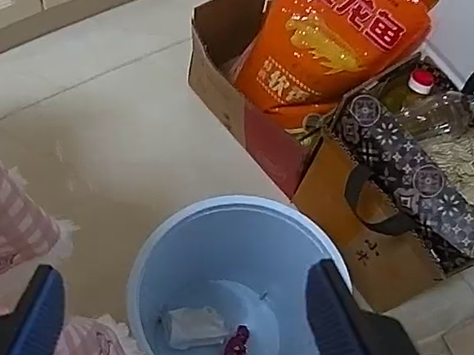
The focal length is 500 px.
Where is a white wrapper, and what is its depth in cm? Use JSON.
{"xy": [193, 325], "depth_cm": 71.9}
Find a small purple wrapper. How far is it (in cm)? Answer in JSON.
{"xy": [234, 348], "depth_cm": 69.9}
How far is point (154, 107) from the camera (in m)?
0.974
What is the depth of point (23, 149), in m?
0.912
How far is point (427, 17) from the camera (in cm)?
64.1
